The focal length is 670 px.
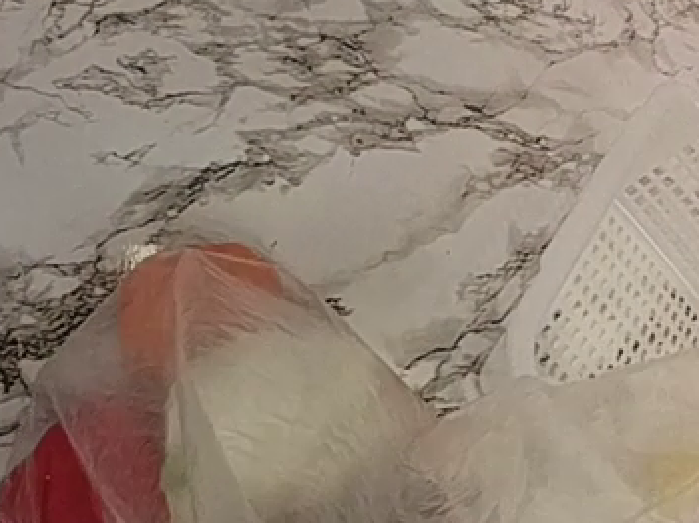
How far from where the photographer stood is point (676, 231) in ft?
1.531

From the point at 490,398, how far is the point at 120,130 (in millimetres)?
260

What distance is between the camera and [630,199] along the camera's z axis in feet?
1.552

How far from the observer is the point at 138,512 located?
22.7 centimetres

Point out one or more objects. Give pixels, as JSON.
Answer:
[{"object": "bag", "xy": [492, 516]}]

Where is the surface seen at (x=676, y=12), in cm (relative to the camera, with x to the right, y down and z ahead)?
(33.1, -25.7, 60.0)

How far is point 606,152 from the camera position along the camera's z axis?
49.8 centimetres

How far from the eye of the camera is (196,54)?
40.0 centimetres

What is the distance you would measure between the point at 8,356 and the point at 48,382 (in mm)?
36

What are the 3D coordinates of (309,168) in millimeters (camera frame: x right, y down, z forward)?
(-24, -56, 403)

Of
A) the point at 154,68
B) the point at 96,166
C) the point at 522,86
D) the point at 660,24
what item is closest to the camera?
the point at 96,166

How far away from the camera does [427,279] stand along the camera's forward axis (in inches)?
16.08

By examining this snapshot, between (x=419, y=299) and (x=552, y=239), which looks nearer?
(x=419, y=299)

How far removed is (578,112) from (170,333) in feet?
1.234

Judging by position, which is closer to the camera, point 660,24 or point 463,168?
point 463,168

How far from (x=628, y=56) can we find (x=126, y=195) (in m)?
0.439

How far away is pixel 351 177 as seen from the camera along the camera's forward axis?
1.347ft

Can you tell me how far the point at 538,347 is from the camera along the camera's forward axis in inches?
16.49
